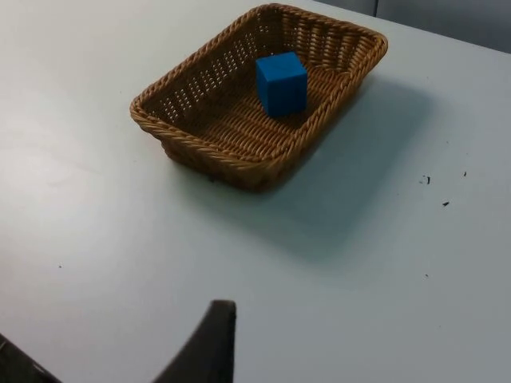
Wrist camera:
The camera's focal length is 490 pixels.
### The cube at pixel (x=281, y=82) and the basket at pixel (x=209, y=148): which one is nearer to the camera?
the basket

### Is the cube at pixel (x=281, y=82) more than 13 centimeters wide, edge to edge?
no

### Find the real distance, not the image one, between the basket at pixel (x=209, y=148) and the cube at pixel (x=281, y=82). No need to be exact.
around 0.14 meters

